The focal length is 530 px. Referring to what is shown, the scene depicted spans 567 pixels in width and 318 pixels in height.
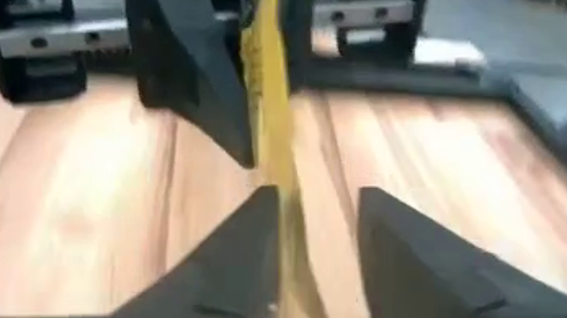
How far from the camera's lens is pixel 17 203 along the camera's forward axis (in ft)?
1.28

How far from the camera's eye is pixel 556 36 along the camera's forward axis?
3562 mm

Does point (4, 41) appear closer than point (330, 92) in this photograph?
Yes

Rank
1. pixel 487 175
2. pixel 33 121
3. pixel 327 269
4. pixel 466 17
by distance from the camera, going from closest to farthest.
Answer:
1. pixel 327 269
2. pixel 33 121
3. pixel 487 175
4. pixel 466 17

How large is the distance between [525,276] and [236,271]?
0.04 meters

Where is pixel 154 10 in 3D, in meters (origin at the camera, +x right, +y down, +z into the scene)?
(-0.047, -0.054, 0.188)

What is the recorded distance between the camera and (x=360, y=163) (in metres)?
0.50

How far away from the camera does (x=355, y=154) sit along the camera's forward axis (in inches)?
20.05

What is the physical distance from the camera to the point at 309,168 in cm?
47.8

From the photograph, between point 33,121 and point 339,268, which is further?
point 33,121

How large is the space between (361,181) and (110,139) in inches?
8.94

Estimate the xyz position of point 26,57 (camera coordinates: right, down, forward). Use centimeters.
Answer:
(-10.3, -4.1, 20.8)

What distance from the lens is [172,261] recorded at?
366 mm

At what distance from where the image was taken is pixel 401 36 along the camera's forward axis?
242 millimetres

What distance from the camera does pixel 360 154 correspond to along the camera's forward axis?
1.676 feet

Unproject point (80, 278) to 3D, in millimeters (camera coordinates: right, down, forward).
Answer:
(-130, 76, 344)

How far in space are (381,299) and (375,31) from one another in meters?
0.17

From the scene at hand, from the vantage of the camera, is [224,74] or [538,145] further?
[538,145]

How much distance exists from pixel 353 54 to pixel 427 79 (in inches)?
16.63

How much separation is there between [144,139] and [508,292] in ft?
1.45

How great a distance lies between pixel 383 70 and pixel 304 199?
263mm

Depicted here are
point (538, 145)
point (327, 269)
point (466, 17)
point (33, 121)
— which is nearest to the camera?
point (327, 269)

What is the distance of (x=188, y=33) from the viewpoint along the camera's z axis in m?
0.18
